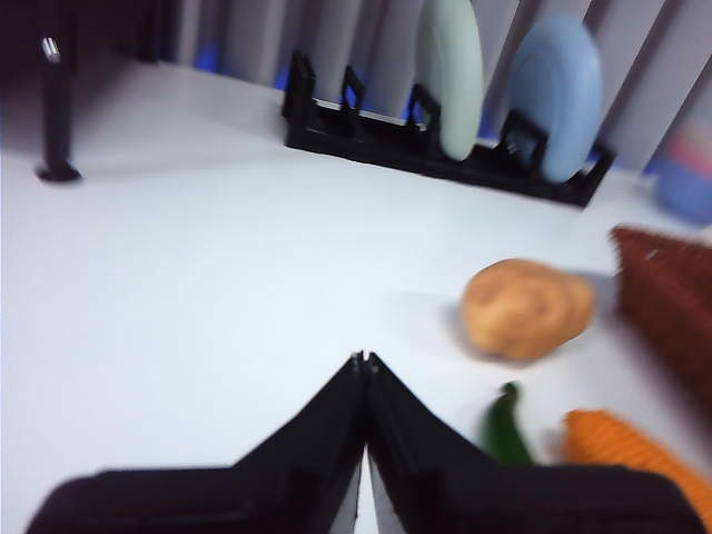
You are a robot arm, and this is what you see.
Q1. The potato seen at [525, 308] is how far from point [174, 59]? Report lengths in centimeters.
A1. ~61.2 cm

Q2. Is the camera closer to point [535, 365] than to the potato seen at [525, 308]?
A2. No

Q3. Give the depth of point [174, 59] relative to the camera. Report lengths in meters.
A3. That's 0.692 m.

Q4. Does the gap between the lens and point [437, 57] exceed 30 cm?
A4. Yes

